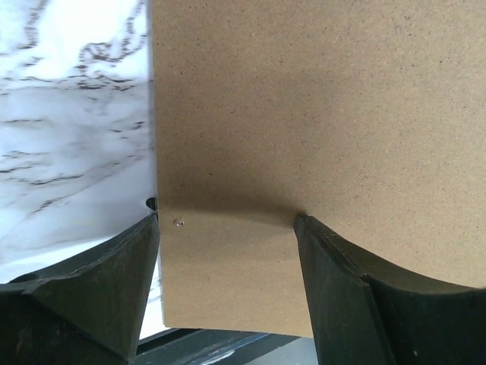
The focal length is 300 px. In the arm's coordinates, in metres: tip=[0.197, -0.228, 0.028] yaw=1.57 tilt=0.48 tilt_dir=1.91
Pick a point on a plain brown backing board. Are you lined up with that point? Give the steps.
Plain brown backing board: at (336, 110)
Where the gripper would land: (228, 216)
Gap right in the picture ≈ 0.048 m
Gap up in the picture ≈ 0.053 m
Picture right, in the arm's axes = (cos(yaw), sin(yaw)) = (cos(1.57), sin(1.57)) = (0.001, 1.000)
Picture up, in the arm's axes = (-sin(yaw), cos(yaw)) = (-1.000, 0.001)
Move = gap right × picture right + gap up × picture up = 0.048 × (0.001, 1.000) + 0.053 × (-1.000, 0.001) = (-0.053, 0.048) m
New position = tip + move = (0.197, -0.228) + (-0.053, 0.048) = (0.144, -0.180) m
Distance to move = √((-0.053)² + 0.048²) = 0.072 m
Lined up (within 0.02 m)? 0.072 ≥ 0.02, so no
